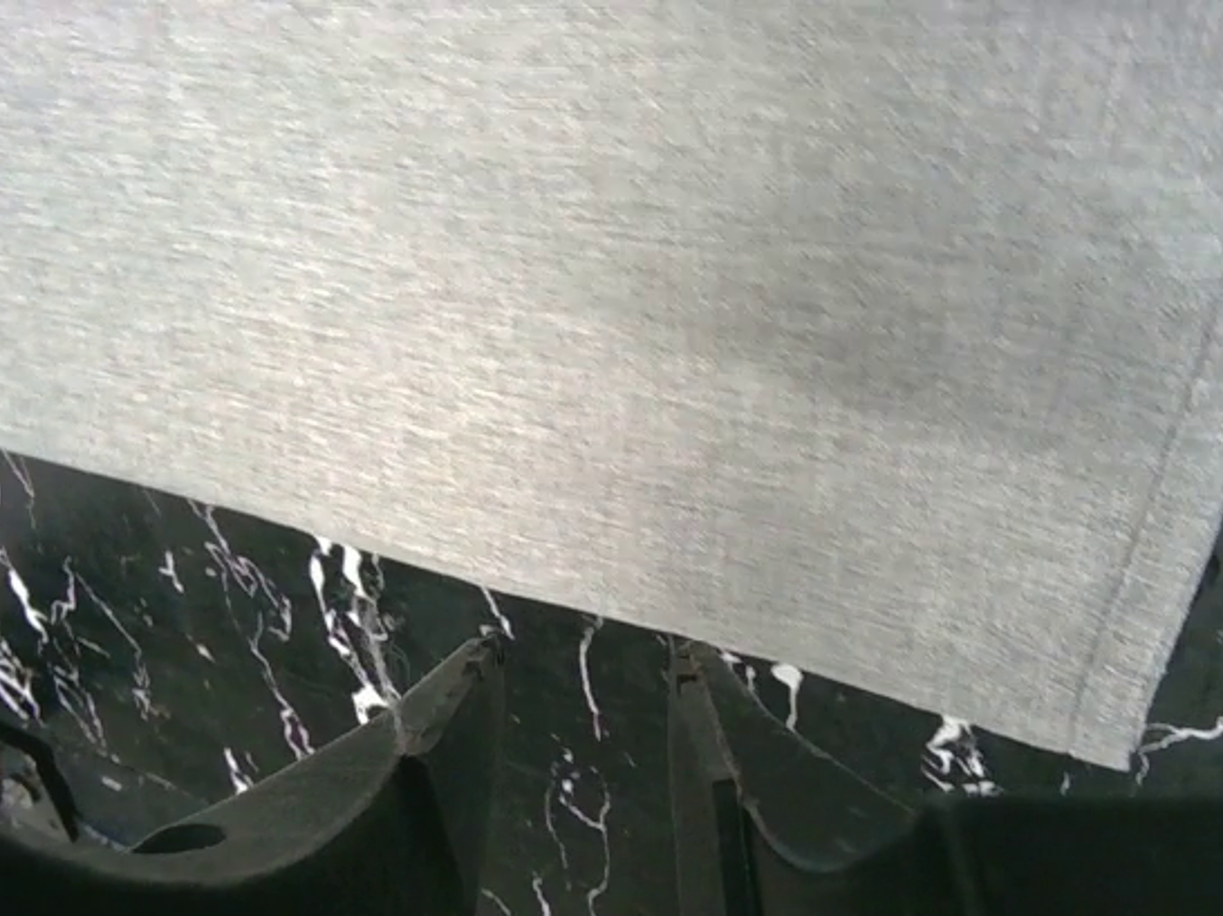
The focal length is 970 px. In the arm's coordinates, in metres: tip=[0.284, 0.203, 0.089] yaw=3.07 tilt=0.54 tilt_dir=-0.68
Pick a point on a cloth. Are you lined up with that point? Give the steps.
Cloth: at (735, 319)
Going straight down, the gripper lands at: (744, 454)
Gap right in the picture ≈ -0.004 m
Gap up in the picture ≈ 0.029 m
Picture right, in the arm's axes = (cos(yaw), sin(yaw)) = (cos(3.07), sin(3.07)) = (-0.997, 0.072)
Picture up, in the arm's axes = (-sin(yaw), cos(yaw)) = (-0.072, -0.997)
Move = gap right × picture right + gap up × picture up = -0.004 × (-0.997, 0.072) + 0.029 × (-0.072, -0.997) = (0.002, -0.029) m
Target = tip + move = (0.284, 0.203) + (0.002, -0.029) = (0.286, 0.174) m
Distance to move = √(0.002² + (-0.029)²) = 0.029 m
Lined up (within 0.02 m)? 0.029 ≥ 0.02, so no
